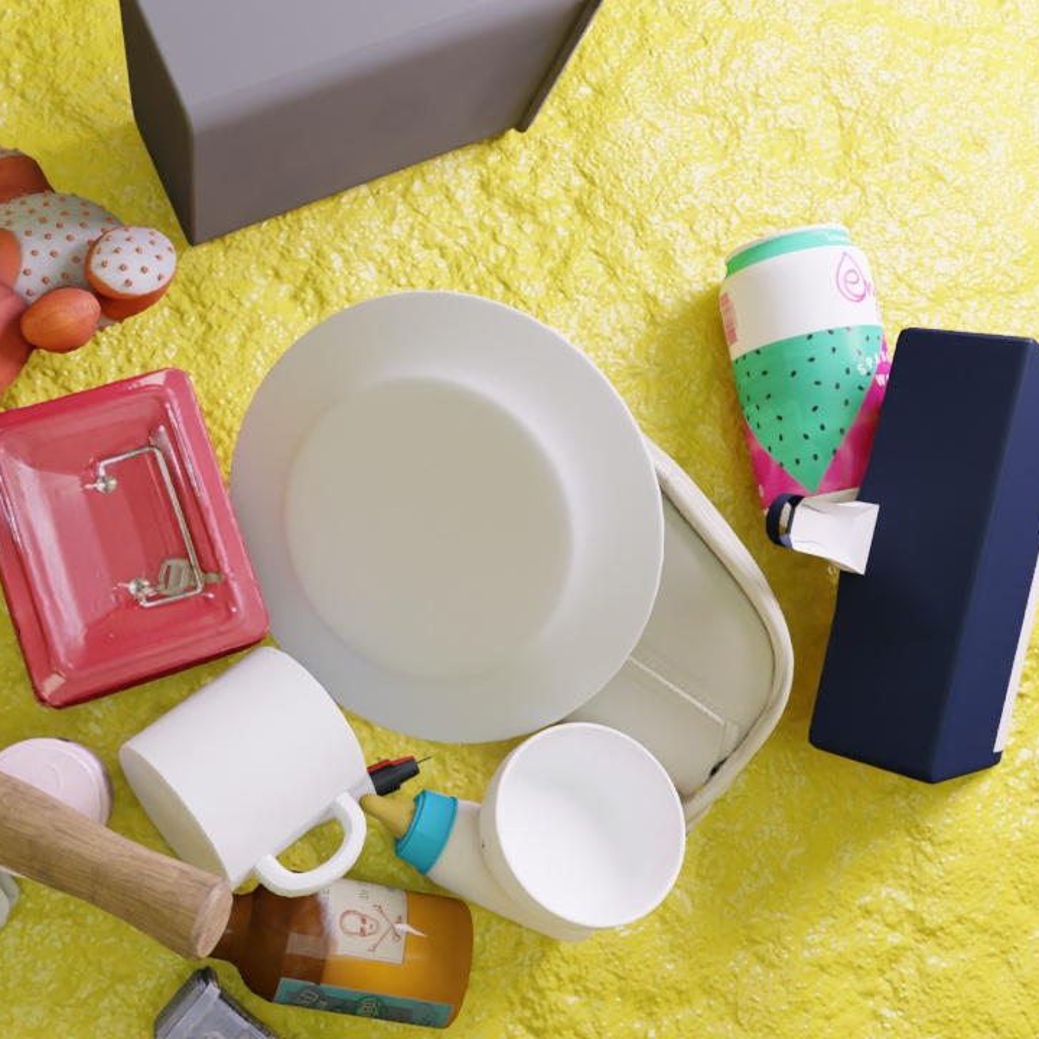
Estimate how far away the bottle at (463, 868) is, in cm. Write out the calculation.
Edges: (375, 795), (573, 942)
Physical span: about 13.5 cm
Span in the image = sqrt((573 - 375)^2 + (942 - 795)^2) = 247 px
Focal length: about 1320 px
Depth = focal length * physical span / span in the image = 1320 * 13.5 / 247 = 72.1 cm
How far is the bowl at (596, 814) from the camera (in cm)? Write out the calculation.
Edges: (583, 722), (583, 930)
Physical span: about 10.8 cm
Span in the image = 930 - 722 = 208 px
Depth = focal length * physical span / span in the image = 1320 * 10.8 / 208 = 68.5 cm
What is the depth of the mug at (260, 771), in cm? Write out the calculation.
Edges: (196, 691), (331, 883)
Physical span: about 11.9 cm
Span in the image = sqrt((331 - 196)^2 + (883 - 691)^2) = 235 px
Depth = focal length * physical span / span in the image = 1320 * 11.9 / 235 = 66.8 cm
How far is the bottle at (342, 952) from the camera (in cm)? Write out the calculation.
Edges: (225, 931), (471, 969)
Physical span: about 13.1 cm
Span in the image = sqrt((471 - 225)^2 + (969 - 931)^2) = 249 px
Depth = focal length * physical span / span in the image = 1320 * 13.1 / 249 = 69.4 cm
